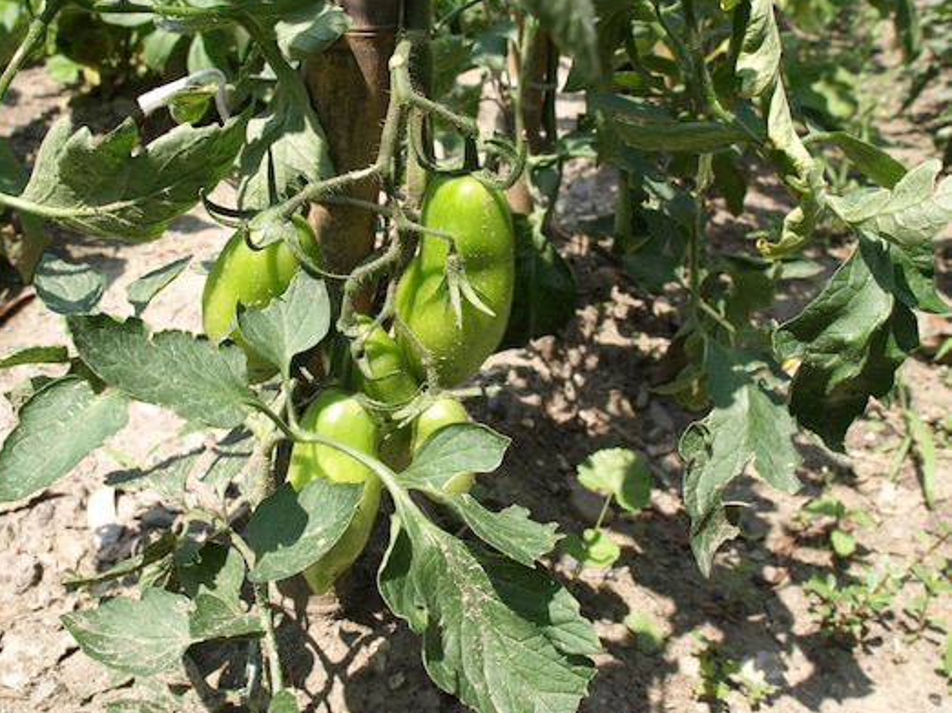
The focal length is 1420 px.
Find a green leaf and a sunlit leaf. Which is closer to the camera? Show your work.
Green leaf: at (732, 449), depth: about 58.6 cm
Sunlit leaf: at (166, 367), depth: about 49.3 cm
Comparison: 49.3 < 58.6
Answer: sunlit leaf
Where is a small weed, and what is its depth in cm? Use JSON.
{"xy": [617, 489], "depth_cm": 70.8}
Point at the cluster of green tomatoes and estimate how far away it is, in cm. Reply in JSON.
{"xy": [385, 347], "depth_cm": 54.3}
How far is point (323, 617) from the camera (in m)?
0.65
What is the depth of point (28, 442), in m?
0.50
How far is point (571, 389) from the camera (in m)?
0.85
